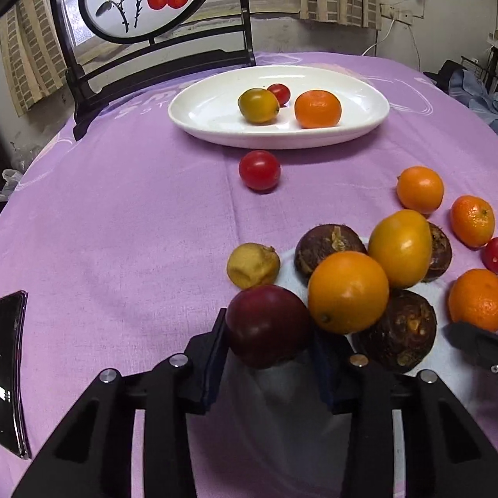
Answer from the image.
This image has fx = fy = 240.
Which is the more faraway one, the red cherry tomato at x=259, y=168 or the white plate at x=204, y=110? the white plate
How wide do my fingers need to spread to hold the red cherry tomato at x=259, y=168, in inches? 1.1 in
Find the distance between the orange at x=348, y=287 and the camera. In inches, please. 3.3 in
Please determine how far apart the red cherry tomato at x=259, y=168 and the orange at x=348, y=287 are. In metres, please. 0.110 m
